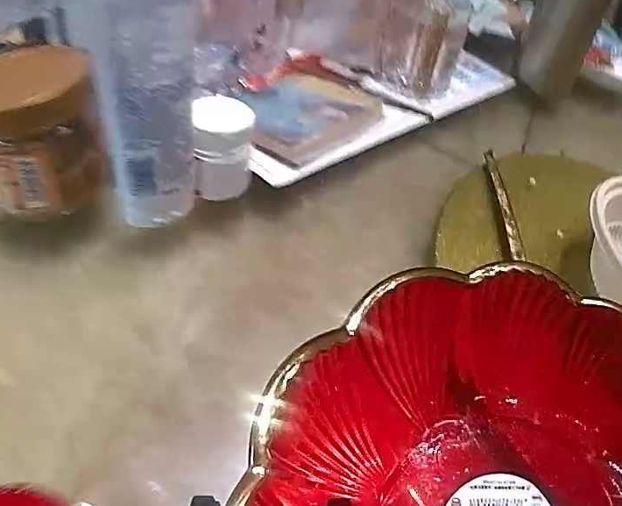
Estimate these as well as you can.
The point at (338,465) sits 12.5 centimeters from the camera.
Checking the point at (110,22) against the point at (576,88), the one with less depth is the point at (110,22).
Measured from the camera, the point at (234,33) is 34.7 centimeters away.
